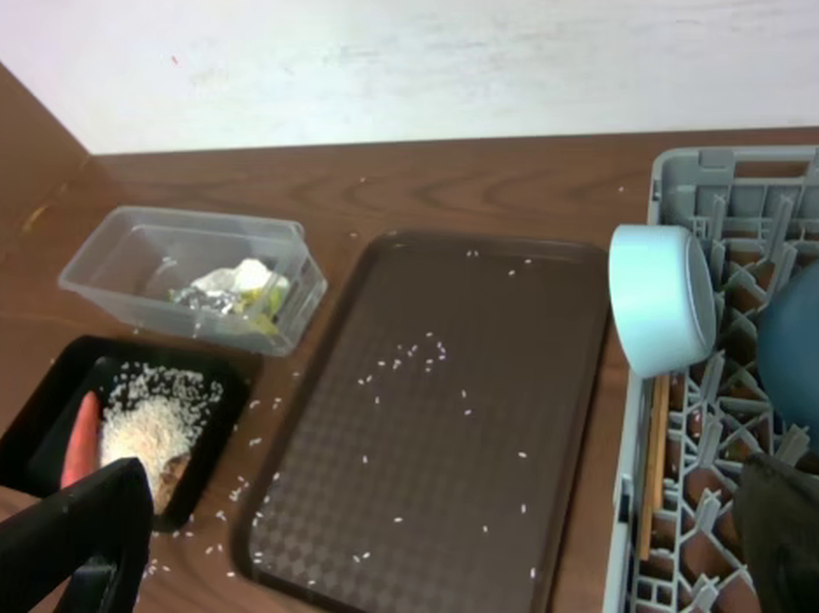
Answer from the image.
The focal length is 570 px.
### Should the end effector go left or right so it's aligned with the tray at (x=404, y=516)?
left

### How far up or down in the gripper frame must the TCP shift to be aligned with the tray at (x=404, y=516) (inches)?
down: 12.5 inches

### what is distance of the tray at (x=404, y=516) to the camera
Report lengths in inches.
approximately 19.9 inches

